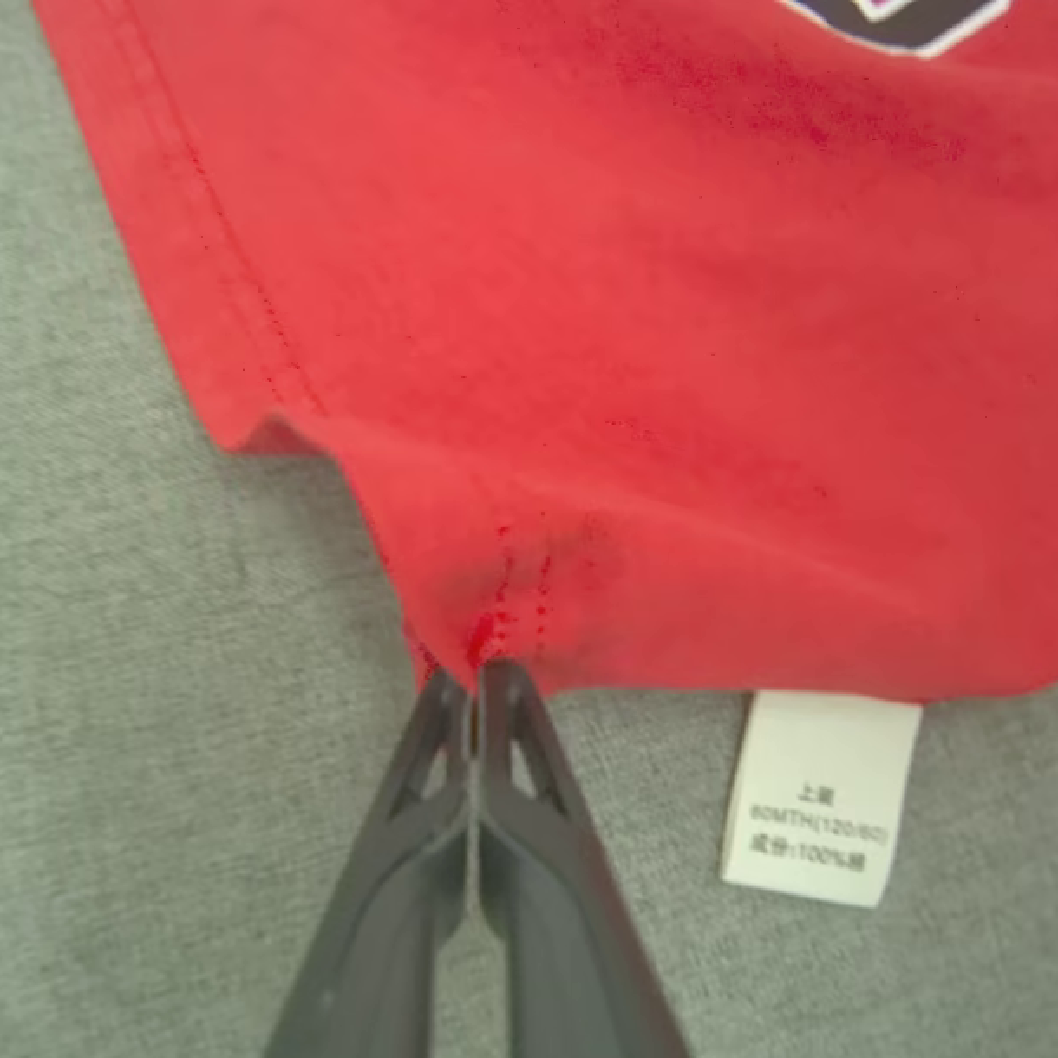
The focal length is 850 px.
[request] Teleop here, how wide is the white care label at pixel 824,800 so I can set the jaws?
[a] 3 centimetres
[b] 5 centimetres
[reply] [a]
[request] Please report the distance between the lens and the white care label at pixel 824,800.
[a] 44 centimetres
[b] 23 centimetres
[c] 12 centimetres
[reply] [c]
